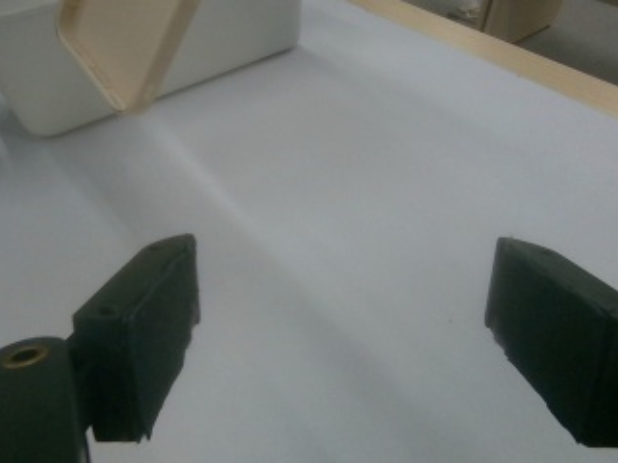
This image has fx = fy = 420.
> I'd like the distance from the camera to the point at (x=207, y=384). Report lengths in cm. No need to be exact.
20 cm.
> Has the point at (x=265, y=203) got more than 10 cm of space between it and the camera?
Yep.
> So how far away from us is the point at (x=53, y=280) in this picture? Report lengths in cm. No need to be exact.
24 cm.
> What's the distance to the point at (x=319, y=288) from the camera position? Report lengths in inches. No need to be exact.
9 in.
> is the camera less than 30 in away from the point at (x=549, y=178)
Yep.
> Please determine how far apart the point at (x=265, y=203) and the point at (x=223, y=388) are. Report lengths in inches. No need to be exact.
5 in.
